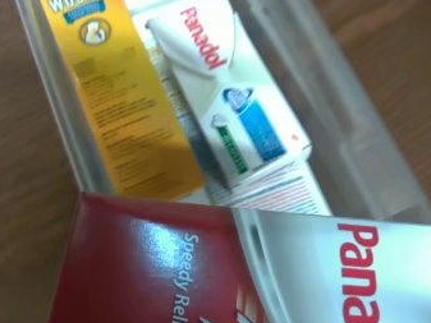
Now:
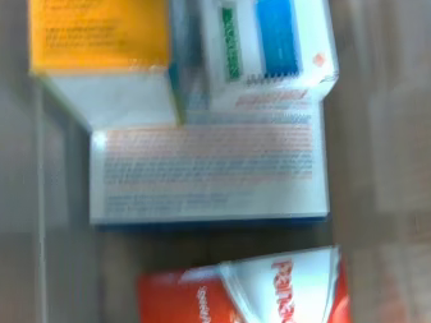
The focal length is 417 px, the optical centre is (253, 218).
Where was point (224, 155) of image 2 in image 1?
hidden
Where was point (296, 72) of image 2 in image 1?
[282, 151]
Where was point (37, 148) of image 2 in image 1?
hidden
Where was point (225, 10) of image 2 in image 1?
[220, 128]
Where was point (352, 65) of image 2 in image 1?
[318, 128]
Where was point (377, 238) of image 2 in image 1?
hidden
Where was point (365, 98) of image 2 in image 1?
[335, 144]
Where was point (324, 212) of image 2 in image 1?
hidden
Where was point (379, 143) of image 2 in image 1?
[358, 172]
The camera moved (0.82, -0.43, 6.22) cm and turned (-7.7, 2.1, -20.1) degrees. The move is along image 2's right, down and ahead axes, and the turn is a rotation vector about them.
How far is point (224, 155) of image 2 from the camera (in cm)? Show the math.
Same point in image 1: hidden, so can't triangulate
Depth ≈ 17.5 cm
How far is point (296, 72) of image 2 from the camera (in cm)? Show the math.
Same point in image 1: (282, 151)
Lens distortion: small
Corrected for the turn = (282, 151) rotated by (7.7, -2.1, 20.1) degrees = (299, 105)
Disparity in y = 105 - 72 = 33 px
Pixels from centre = 105 - 218 = -113 px
Depth = (focal length · move down - pixels from centre · move ahead) / disparity = (417 · (-0.43) - (-113) · 6.22) / 33 = (-179.31 - (-702.86)) / 33 = 523.55 / 33 = 15.9 cm
